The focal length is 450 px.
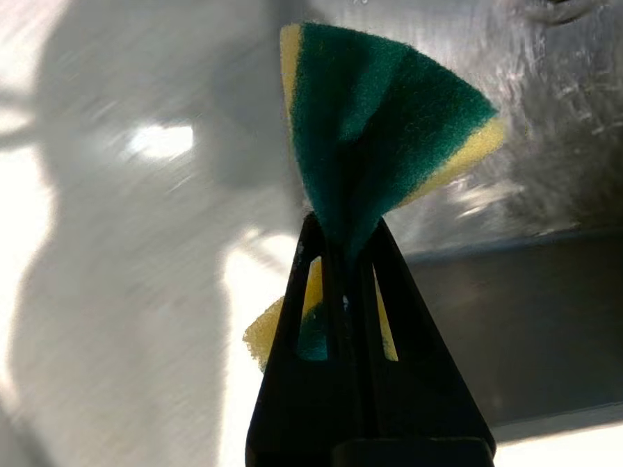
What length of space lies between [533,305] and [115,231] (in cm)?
34.1

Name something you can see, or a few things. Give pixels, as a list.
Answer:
- green-and-yellow sponge (372,130)

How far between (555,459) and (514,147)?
10.62 inches

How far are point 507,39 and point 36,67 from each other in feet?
1.18

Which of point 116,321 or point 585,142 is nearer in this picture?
point 116,321

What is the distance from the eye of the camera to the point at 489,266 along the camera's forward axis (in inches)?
17.49

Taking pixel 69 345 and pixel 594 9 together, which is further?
pixel 594 9

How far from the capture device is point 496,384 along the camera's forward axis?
328mm

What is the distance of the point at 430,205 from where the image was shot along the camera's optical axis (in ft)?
1.46

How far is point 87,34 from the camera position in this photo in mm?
234

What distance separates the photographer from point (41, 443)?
0.29m

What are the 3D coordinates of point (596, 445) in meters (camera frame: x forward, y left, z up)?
(0.287, -0.182, -0.135)

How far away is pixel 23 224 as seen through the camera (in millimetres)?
239

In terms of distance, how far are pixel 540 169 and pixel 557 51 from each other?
107 millimetres

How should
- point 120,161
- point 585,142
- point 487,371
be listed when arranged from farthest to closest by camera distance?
point 585,142, point 487,371, point 120,161

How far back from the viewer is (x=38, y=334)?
26.0 centimetres

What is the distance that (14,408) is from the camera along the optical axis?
27.6cm

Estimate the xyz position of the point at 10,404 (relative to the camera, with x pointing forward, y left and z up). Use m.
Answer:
(0.274, 0.186, -0.106)
